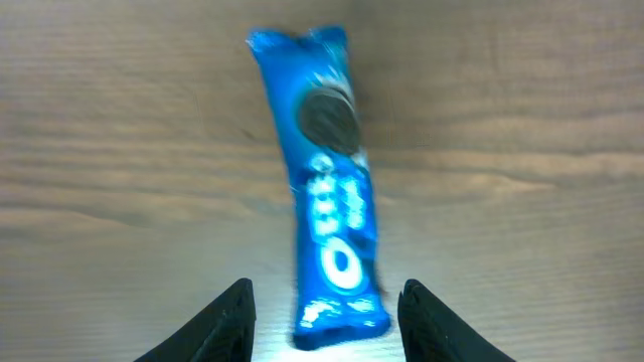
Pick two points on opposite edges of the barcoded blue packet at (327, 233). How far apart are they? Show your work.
True span ≈ 18.0 cm
Opposite edges: (297, 36), (344, 340)
Span in the image = √((344 - 297)² + (340 - 36)²) = 308 px
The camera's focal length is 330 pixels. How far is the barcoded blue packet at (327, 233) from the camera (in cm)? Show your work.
Depth = focal length × true span / span in the image = 330 × 18.0 / 308 = 19.3 cm
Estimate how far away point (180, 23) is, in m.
0.220
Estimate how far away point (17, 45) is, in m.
0.219
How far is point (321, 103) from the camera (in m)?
0.182
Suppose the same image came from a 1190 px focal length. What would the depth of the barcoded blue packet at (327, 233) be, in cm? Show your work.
Depth = focal length × true span / span in the image = 1190 × 18.0 / 308 = 69.5 cm
